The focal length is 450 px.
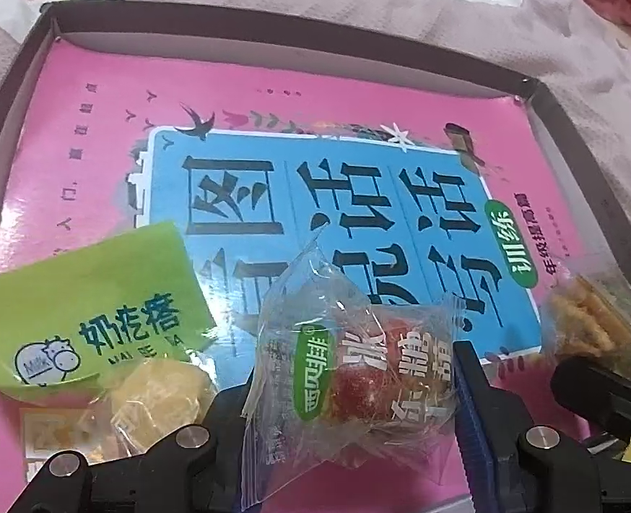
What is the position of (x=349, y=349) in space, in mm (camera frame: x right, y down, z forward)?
(8, 22, 104)

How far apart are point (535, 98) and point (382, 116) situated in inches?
4.86

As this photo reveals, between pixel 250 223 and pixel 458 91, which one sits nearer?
pixel 250 223

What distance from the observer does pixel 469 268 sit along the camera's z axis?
0.628ft

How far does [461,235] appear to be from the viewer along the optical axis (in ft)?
0.66

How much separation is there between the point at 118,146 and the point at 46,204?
1.55 inches

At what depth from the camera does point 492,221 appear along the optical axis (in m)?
0.21

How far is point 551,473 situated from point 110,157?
0.582 feet

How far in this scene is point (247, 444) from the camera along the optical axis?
3.31 inches

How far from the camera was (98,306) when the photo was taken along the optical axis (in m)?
0.13

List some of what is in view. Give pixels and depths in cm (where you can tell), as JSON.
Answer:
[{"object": "green milk-snack packet", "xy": [94, 313], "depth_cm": 12.4}, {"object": "clear-wrapped red candied-fruit snack", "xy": [375, 357]}, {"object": "dark-rimmed tray", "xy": [274, 32], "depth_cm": 20.7}]

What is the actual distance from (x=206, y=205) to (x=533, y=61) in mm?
282

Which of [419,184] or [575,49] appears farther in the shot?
[575,49]

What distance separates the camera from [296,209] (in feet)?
0.59

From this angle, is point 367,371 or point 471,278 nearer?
point 367,371

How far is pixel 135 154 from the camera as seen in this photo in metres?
0.17

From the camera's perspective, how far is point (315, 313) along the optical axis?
11.0 cm

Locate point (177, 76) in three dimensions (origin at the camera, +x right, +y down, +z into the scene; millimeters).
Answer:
(-68, -85, 195)
